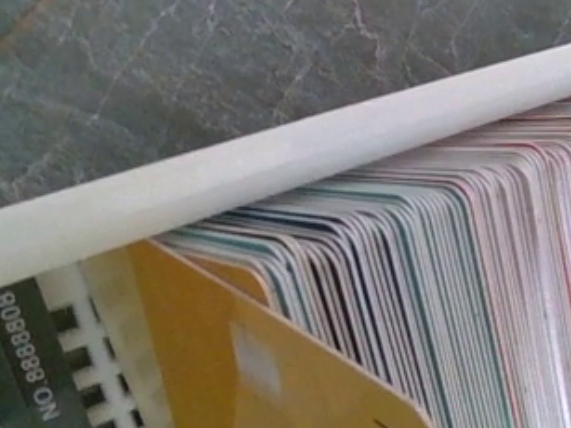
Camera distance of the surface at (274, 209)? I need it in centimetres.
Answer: Its depth is about 9.7 cm.
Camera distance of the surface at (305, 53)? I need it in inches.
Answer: Estimated at 5.5 in.
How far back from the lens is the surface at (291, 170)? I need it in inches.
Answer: 3.8 in from the camera.
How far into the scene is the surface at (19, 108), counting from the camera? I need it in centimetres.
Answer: Looks like 12.2 cm.
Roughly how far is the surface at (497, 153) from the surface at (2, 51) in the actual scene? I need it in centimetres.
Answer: They're about 7.8 cm apart.
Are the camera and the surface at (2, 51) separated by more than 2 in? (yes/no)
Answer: Yes
